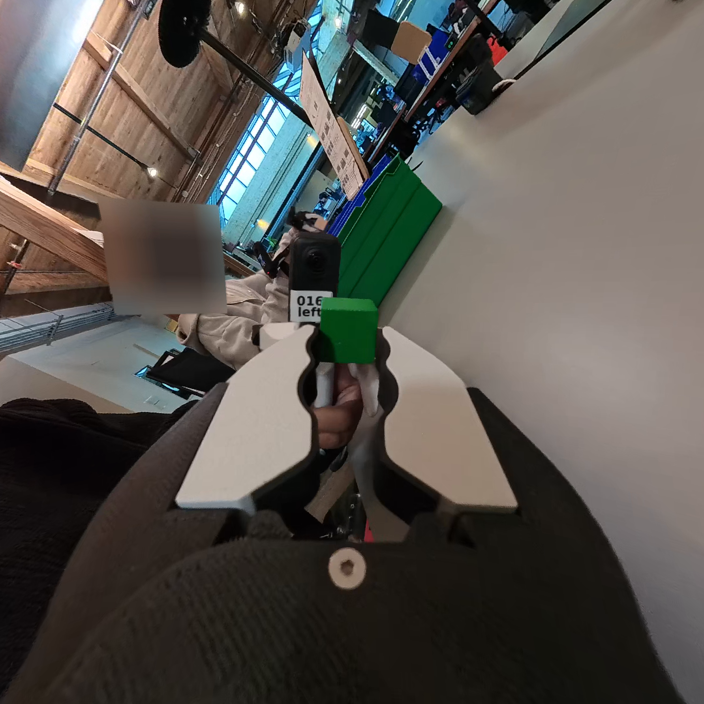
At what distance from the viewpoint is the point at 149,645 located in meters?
0.043

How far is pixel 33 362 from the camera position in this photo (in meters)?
3.357

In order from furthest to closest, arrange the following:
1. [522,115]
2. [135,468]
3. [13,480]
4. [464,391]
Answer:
[522,115]
[13,480]
[464,391]
[135,468]

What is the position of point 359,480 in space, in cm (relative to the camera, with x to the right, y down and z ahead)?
(0.8, 11.3, 28.2)

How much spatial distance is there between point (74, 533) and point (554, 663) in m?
0.332

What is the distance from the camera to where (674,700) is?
4.2 cm

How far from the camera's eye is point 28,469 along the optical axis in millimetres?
281

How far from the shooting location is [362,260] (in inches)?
18.89

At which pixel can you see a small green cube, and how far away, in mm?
(348, 335), 140 mm

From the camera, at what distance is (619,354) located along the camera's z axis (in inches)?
5.75

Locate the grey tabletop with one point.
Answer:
(566, 297)

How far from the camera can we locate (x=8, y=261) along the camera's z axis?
3295mm

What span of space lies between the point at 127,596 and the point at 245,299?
4.347 feet

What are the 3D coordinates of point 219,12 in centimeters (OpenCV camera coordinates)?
(-163.7, -424.0, 389.7)

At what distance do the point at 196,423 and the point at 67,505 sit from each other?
0.294 m

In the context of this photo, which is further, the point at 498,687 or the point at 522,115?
the point at 522,115

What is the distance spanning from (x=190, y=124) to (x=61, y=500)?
6.163 metres

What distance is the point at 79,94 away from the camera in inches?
115.43

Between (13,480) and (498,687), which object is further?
(13,480)
